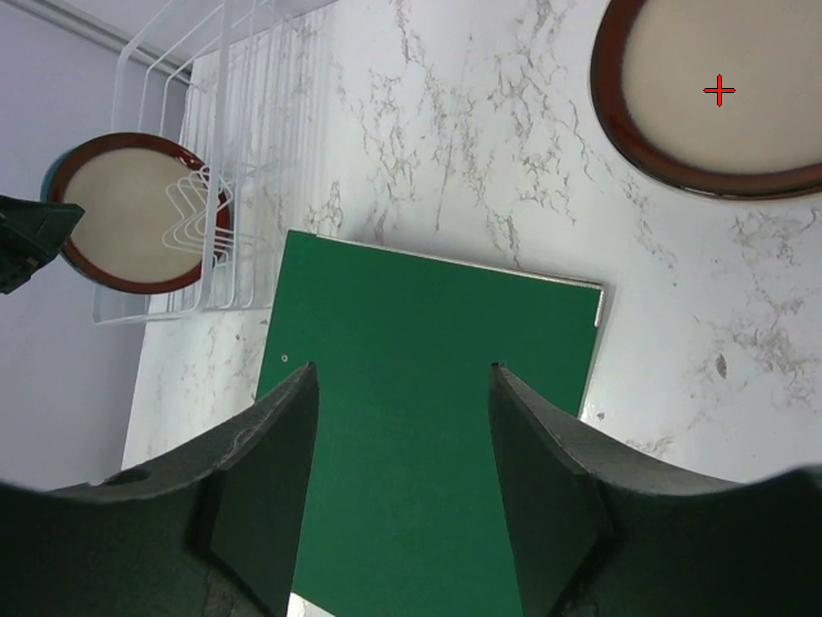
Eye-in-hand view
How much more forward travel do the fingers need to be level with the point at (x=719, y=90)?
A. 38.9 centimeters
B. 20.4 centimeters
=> B
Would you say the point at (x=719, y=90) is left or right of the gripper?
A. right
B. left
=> A
